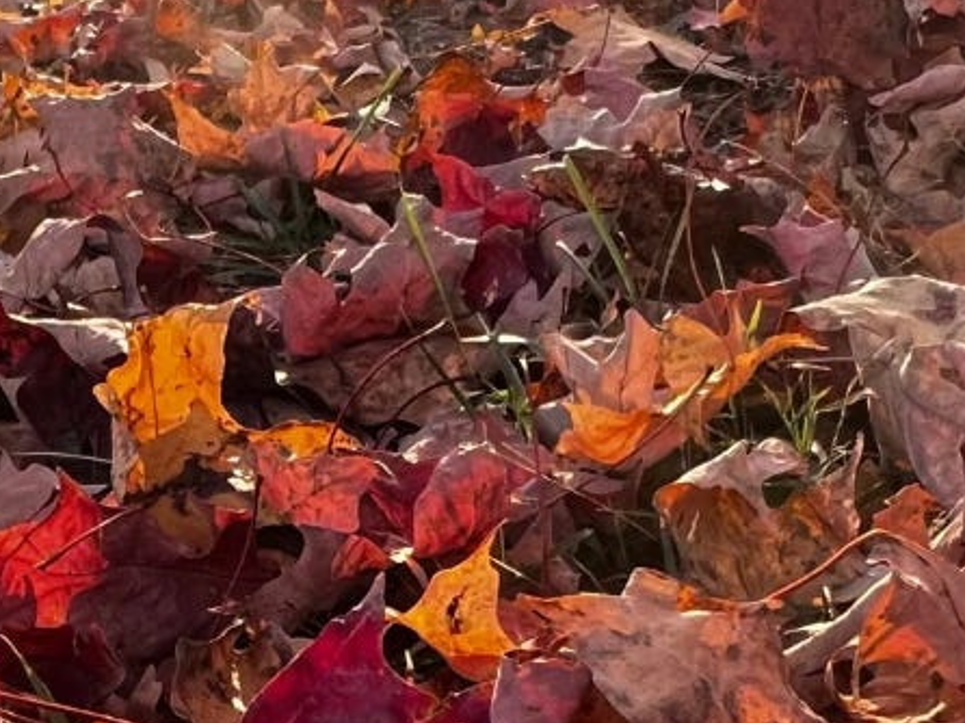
> I need to know: is the yellow leaf @ (172,397) over 1.6 m from the camera? Answer in JSON.
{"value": false}
> Please tell me the depth of point (321,475) as seen from the camera. Measure in metres. Answer in JSON.
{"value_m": 0.685}
> For this image, is point (894,676) less than 0.36 m away from the camera? Answer in JSON.
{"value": false}
> I'm wondering how far the yellow leaf @ (172,397) is from point (321,475). Measure in metres. Answer in JSON.
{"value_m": 0.039}
